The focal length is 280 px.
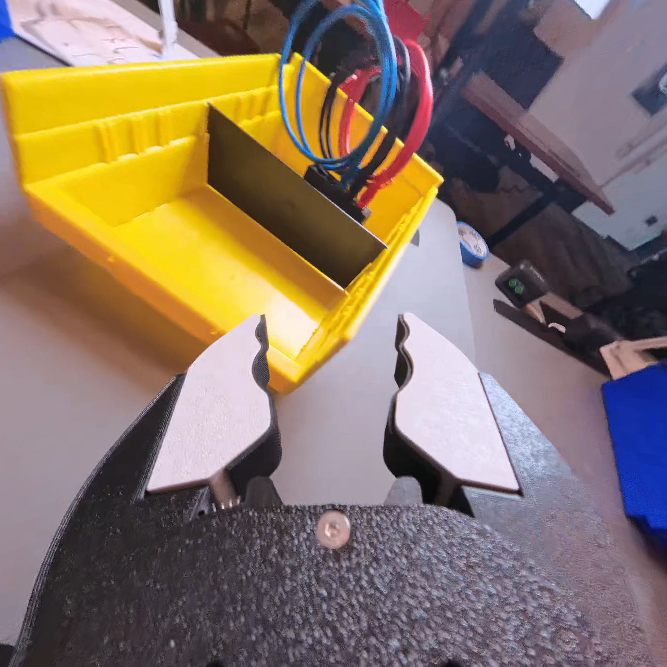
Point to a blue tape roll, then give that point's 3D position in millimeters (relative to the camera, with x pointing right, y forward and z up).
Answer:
(472,246), at (291, 584, 182)

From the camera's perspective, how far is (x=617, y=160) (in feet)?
12.15

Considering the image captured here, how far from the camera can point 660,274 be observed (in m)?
2.37

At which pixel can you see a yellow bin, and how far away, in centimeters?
(108,90), 17.0 centimeters

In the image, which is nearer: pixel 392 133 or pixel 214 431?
pixel 214 431

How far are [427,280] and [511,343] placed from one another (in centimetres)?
21.9

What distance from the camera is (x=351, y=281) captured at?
0.30m

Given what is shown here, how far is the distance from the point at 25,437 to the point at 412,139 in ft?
1.15

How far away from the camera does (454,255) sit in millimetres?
475

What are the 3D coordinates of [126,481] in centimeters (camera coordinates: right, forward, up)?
(-4.5, 6.1, -3.2)

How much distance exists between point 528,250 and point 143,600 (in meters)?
3.52

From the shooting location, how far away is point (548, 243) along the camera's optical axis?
10.530ft

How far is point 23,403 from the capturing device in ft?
0.53

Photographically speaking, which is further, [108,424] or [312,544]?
[108,424]

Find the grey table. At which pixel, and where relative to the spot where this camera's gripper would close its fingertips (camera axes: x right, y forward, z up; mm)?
[54, 360], offset (-174, 31, -25)

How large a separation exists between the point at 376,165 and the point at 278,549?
312 millimetres

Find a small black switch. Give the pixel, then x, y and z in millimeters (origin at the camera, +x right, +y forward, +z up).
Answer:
[335, 187], at (2, 298, 155)

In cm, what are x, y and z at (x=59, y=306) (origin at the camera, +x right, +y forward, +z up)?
(-18.5, 18.9, 1.8)

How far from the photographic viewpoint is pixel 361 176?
11.30 inches

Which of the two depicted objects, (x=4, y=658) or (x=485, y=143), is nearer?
(x=4, y=658)

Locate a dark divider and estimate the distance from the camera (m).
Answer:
(288, 209), 0.273 m

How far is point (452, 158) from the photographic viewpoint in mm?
1806
